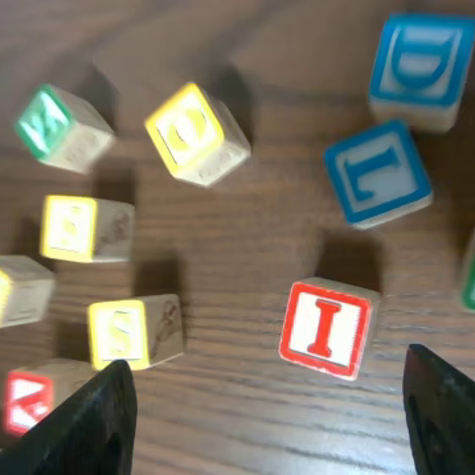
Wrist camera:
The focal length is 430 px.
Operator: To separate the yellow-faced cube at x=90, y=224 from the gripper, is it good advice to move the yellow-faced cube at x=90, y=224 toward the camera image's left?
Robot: yes
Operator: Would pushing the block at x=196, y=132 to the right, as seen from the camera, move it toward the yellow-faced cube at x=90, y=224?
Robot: no
